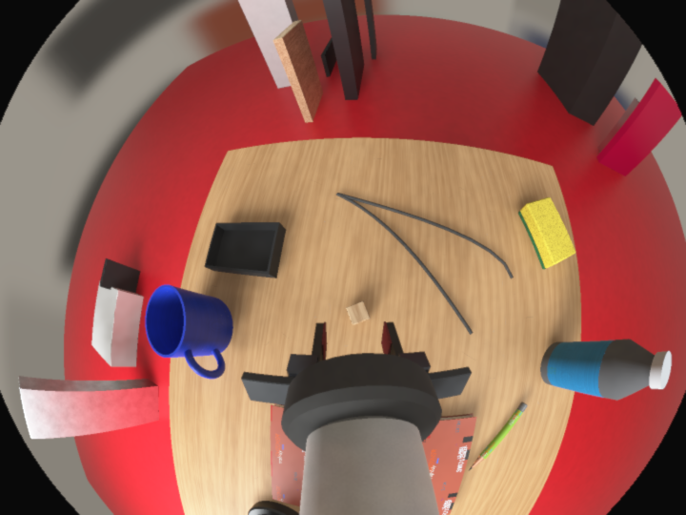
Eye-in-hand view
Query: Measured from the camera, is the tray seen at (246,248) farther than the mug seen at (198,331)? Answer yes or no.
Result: Yes
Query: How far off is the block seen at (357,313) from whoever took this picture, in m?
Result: 0.230 m
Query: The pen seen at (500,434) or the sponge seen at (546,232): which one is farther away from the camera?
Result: The sponge
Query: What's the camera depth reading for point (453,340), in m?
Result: 0.221 m
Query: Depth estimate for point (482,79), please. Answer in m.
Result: 1.366 m
